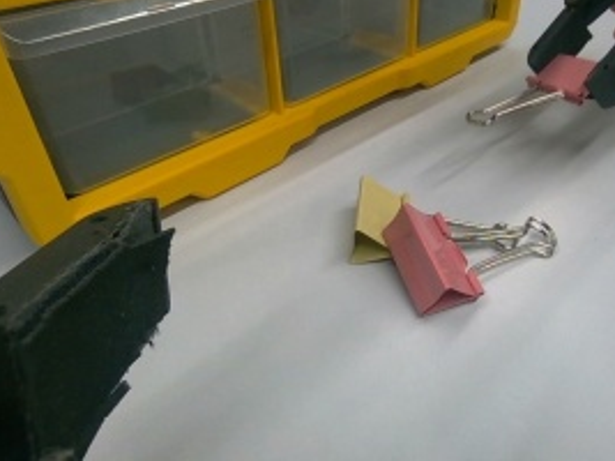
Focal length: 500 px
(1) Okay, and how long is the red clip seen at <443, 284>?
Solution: Probably 0.046 m.
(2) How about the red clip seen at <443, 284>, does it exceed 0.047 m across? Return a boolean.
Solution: False
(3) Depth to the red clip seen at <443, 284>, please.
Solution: About 0.189 m.
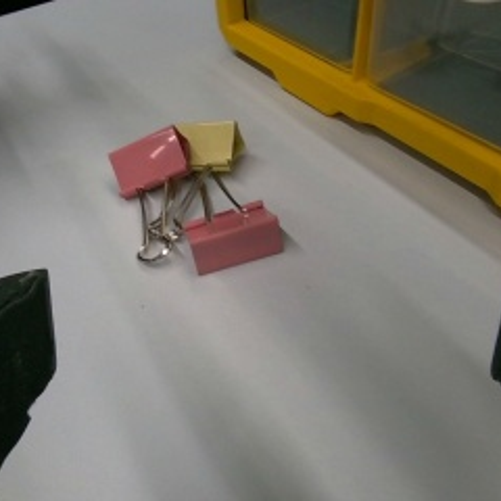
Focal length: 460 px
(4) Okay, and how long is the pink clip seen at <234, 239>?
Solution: Probably 0.041 m.
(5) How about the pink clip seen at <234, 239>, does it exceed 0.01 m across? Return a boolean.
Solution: True
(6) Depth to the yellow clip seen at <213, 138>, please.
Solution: About 0.251 m.
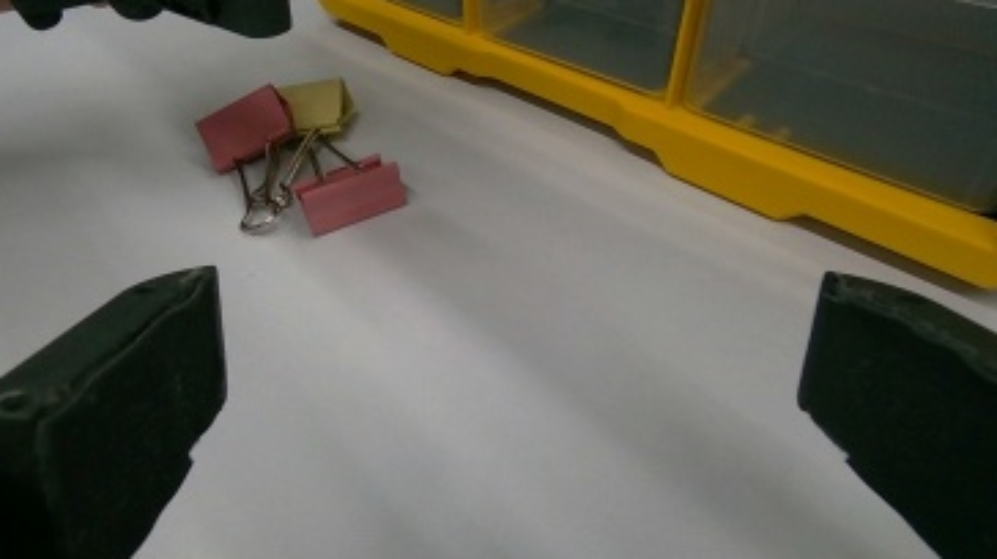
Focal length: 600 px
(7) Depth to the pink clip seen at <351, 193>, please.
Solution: About 0.245 m.
